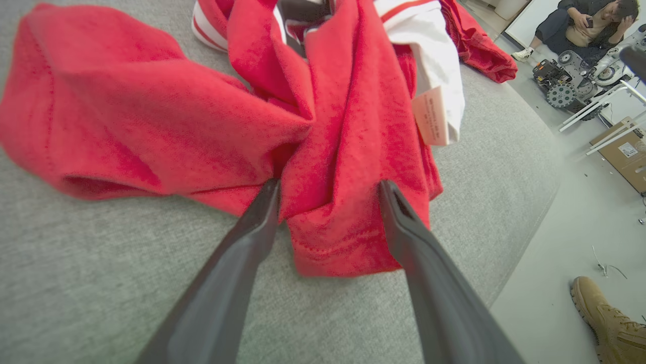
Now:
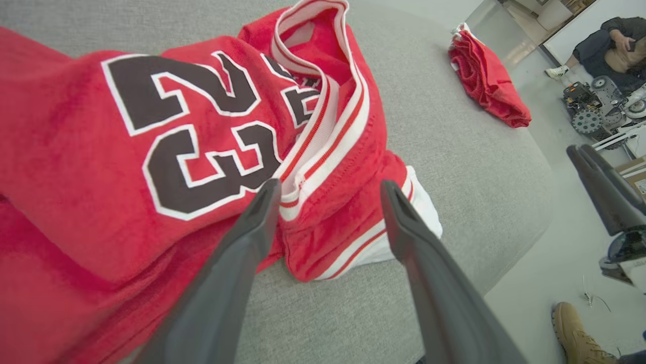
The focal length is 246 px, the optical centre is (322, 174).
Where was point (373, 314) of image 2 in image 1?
[355, 327]
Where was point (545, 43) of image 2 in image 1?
[506, 30]
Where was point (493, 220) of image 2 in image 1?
[503, 177]
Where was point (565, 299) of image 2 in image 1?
[580, 272]
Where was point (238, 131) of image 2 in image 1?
moved
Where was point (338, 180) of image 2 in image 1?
moved
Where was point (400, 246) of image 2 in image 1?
on the gripper
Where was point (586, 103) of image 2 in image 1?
[556, 79]
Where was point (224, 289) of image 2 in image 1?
on the gripper
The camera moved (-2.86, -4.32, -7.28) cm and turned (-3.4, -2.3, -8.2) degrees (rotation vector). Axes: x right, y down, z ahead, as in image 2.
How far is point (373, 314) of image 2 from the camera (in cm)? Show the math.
Match in image 1: (355, 327)
Lens distortion: small
Without the rotation = (355, 327) rotated by (3.4, 2.3, 8.2) degrees = (343, 312)
Parallax in x = 343 − 373 = -30 px
Pixels from centre = 343 − 322 = 21 px
Depth = (focal length × move right − pixels from centre × move ahead) ÷ parallax = (246 × (-2.86) − 21 × (-7.28)) ÷ (-30) = (-703.56 − (-152.88)) ÷ (-30) = -550.68 ÷ (-30) = 18.4 cm
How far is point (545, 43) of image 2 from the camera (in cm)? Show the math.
Match in image 1: (506, 30)
Lens distortion: too large to triangulate
Estimated depth ≈ 319.2 cm
